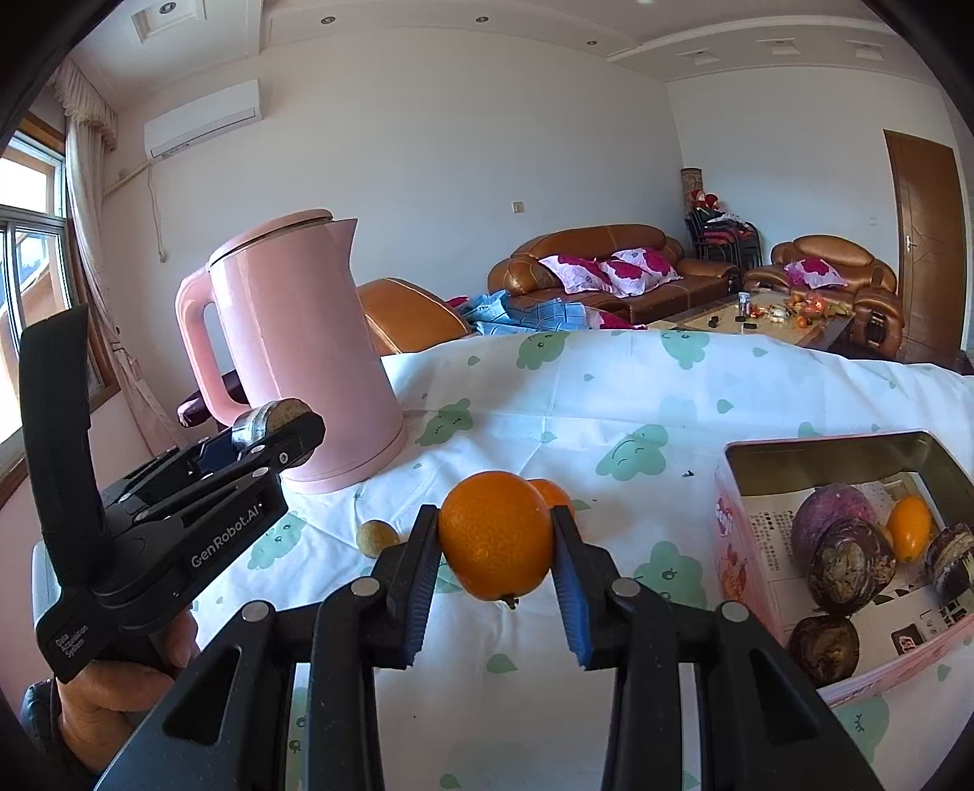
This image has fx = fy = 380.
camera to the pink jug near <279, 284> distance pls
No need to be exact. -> 24 cm.
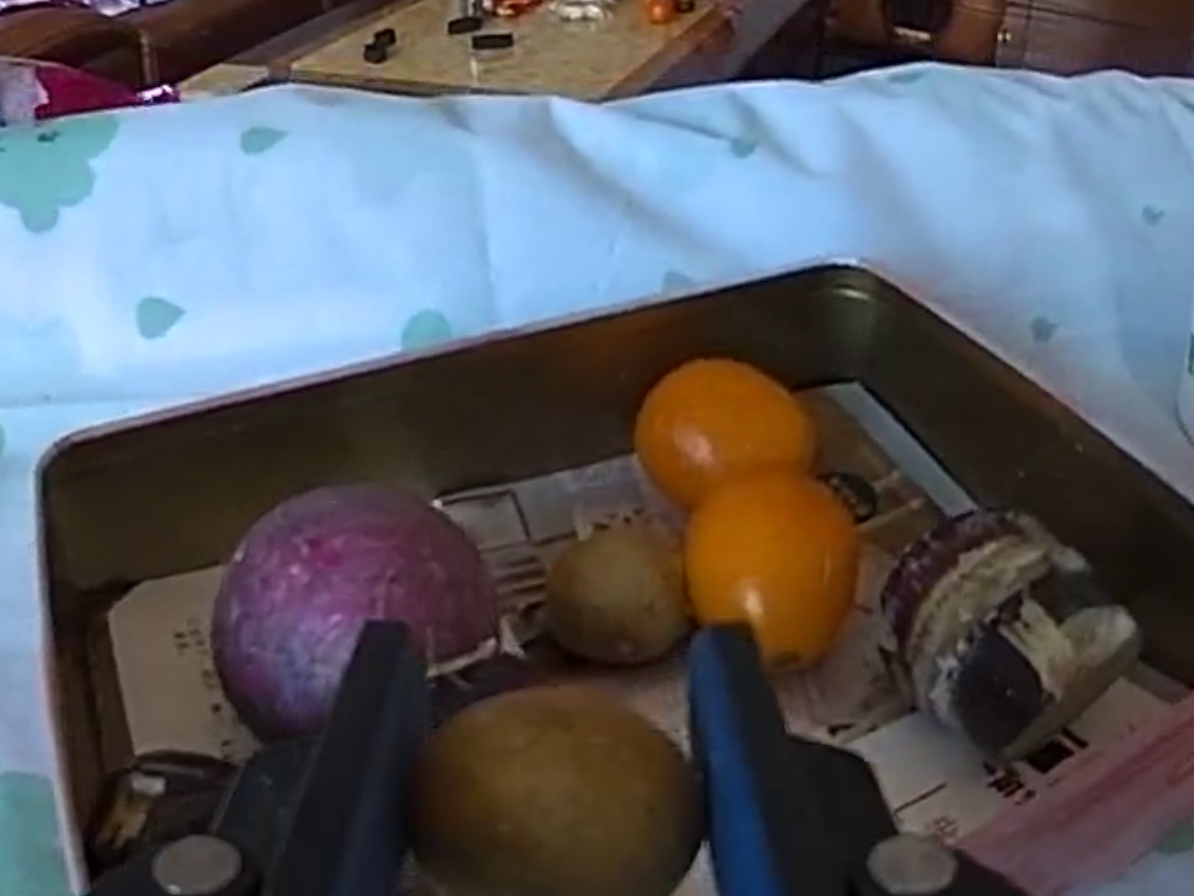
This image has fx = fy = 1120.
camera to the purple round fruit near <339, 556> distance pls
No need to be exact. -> 18 cm.
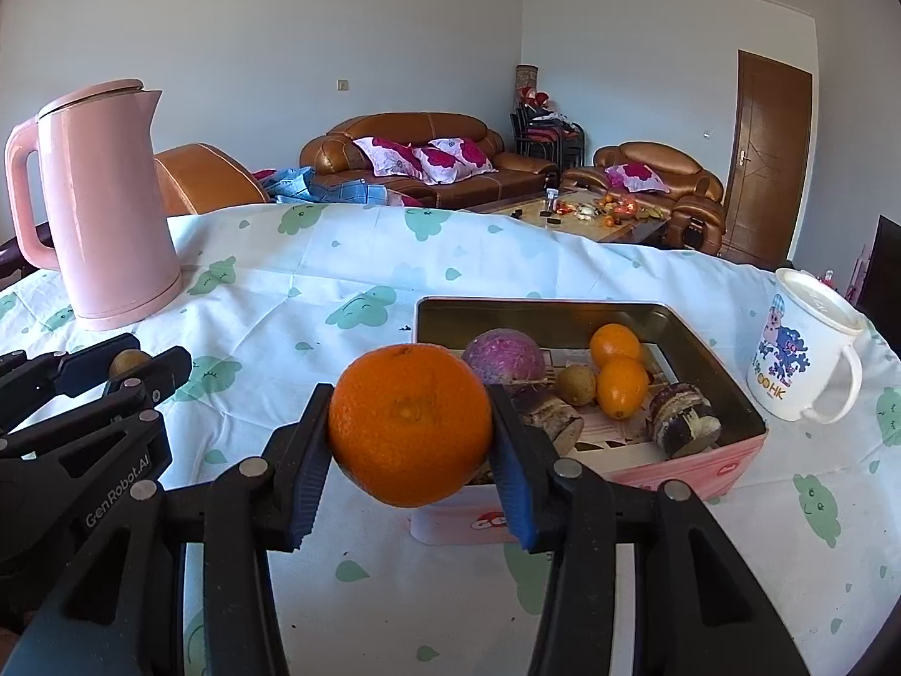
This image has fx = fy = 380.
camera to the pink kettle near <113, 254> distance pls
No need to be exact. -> 28 cm.
